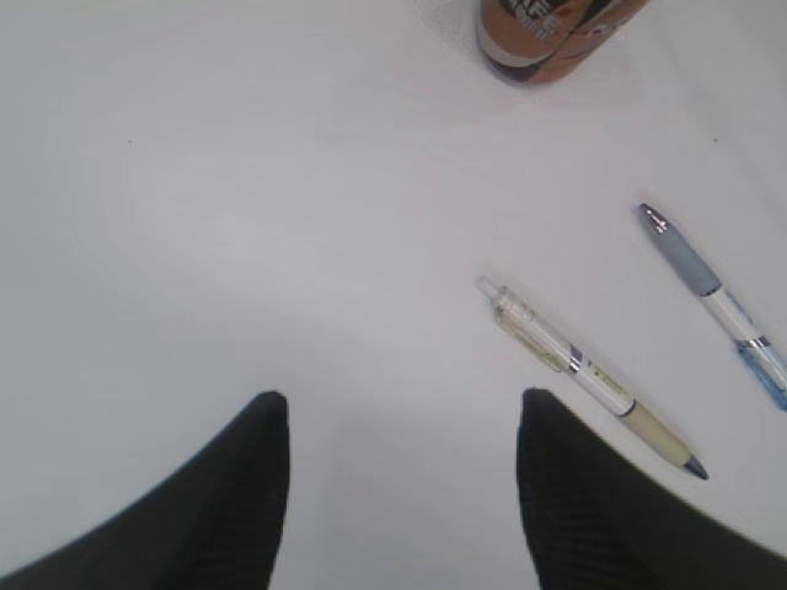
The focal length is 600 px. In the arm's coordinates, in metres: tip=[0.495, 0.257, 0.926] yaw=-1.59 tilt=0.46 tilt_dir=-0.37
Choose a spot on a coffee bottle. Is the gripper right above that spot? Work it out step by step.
Coffee bottle: pixel (536, 39)
Where the gripper would land: (341, 366)
Gap right in the picture ~ 0.077 m
Gap up in the picture ~ 0.140 m
Picture right, in the arm's axes = (cos(yaw), sin(yaw)) = (cos(-1.59), sin(-1.59)) = (-0.019, -1.000)
Picture up, in the arm's axes = (-sin(yaw), cos(yaw)) = (1.000, -0.019)
Move = gap right * picture right + gap up * picture up = 0.077 * (-0.019, -1.000) + 0.140 * (1.000, -0.019) = (0.139, -0.080) m
New position = tip + move = (0.495, 0.257) + (0.139, -0.080) = (0.634, 0.177) m
Distance to move = sqrt(0.139**2 + (-0.080)**2) = 0.160 m
Lined up (within 0.02 m)? 0.160 >= 0.02, so no
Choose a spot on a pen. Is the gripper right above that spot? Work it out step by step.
Pen: pixel (514, 316)
Where the gripper would land: (341, 366)
Gap right in the picture ~ 0.081 m
Gap up in the picture ~ 0.023 m
Picture right, in the arm's axes = (cos(yaw), sin(yaw)) = (cos(-1.59), sin(-1.59)) = (-0.019, -1.000)
Picture up, in the arm's axes = (-sin(yaw), cos(yaw)) = (1.000, -0.019)
Move = gap right * picture right + gap up * picture up = 0.081 * (-0.019, -1.000) + 0.023 * (1.000, -0.019) = (0.021, -0.081) m
New position = tip + move = (0.495, 0.257) + (0.021, -0.081) = (0.516, 0.176) m
Distance to move = sqrt(0.021**2 + (-0.081)**2) = 0.084 m
Lined up (within 0.02 m)? 0.084 >= 0.02, so no
